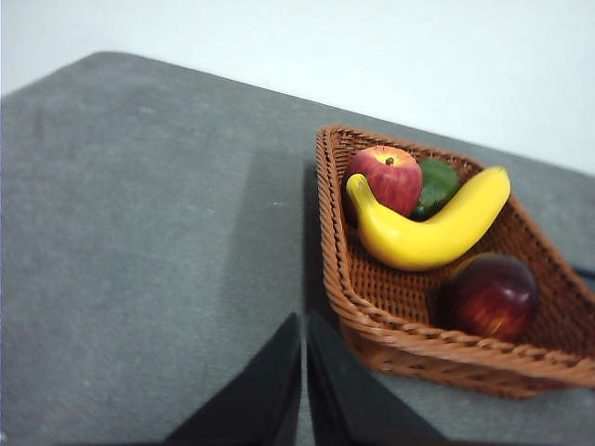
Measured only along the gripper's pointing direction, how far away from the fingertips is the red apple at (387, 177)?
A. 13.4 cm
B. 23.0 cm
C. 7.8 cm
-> B.
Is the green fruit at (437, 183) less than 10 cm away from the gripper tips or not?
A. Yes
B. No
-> B.
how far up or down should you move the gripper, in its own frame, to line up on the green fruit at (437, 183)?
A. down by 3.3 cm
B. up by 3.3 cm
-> A.
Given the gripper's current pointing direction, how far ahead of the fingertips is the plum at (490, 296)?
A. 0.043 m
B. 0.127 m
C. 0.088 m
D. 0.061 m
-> B.
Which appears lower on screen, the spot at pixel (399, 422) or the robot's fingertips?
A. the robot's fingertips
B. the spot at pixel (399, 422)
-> B.
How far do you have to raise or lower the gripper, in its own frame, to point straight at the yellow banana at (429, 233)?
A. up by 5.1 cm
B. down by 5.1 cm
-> B.
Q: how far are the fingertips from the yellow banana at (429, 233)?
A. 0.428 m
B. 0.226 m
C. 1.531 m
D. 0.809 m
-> B.
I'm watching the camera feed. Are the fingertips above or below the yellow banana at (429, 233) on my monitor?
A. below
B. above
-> A.
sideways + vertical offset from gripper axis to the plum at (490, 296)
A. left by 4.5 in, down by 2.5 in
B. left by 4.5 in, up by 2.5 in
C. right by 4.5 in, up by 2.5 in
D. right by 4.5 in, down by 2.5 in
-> D.
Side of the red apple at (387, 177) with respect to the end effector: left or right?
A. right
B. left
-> A.
